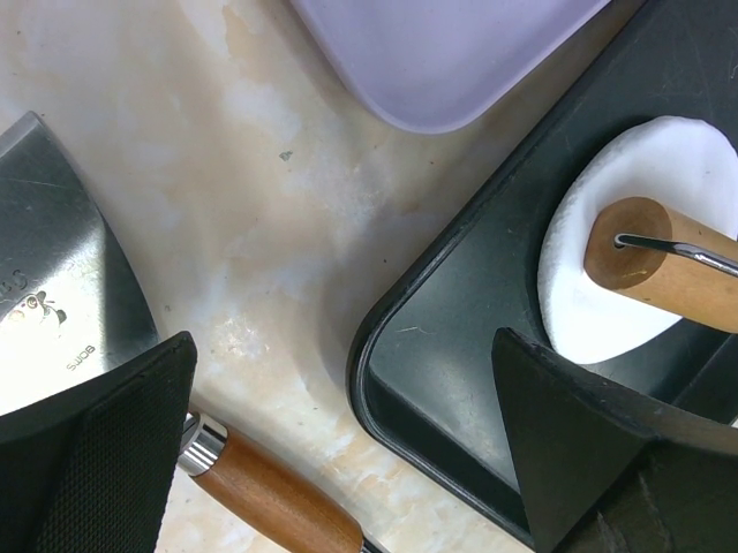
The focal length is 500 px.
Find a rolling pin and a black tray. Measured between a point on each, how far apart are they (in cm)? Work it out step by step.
Rolling pin: pixel (660, 258), depth ≈ 18.8 cm
Black tray: pixel (717, 60), depth ≈ 22.9 cm
Offset in the image plane ≈ 10.7 cm
Depth offset = 22.9 − 18.8 = 4.1 cm
Total distance = √(offset in the image plane² + depth offset²) = √(10.7² + 4.1²) = 11.5 cm
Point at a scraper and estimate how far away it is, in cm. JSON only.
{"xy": [1, 317], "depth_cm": 14.5}
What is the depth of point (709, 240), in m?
0.19
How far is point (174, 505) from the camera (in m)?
0.19
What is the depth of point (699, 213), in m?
0.24
